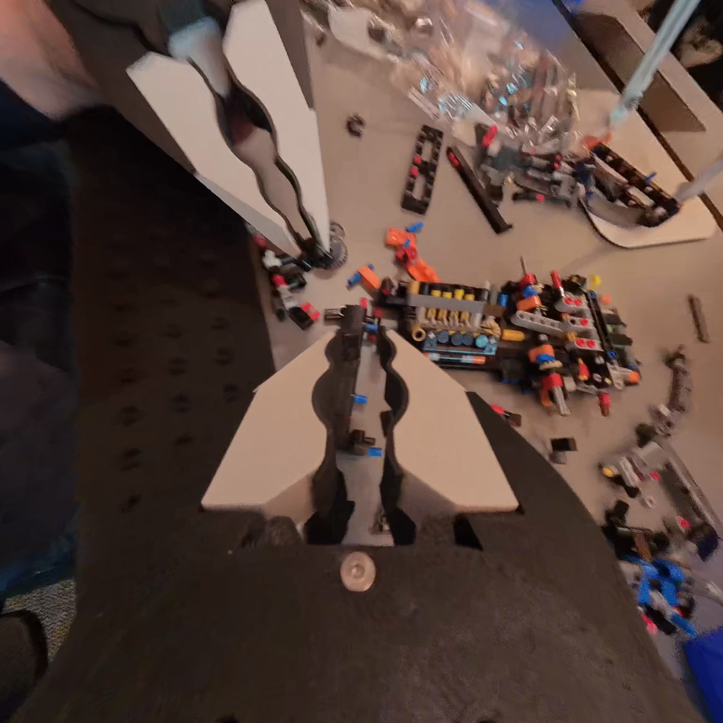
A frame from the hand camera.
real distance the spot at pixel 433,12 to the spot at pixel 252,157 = 24 cm
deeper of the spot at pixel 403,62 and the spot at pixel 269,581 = The spot at pixel 403,62
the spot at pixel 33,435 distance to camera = 23 cm
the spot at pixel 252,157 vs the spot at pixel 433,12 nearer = The spot at pixel 252,157
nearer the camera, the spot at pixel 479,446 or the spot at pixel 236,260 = The spot at pixel 479,446
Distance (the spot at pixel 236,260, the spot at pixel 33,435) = 21 cm
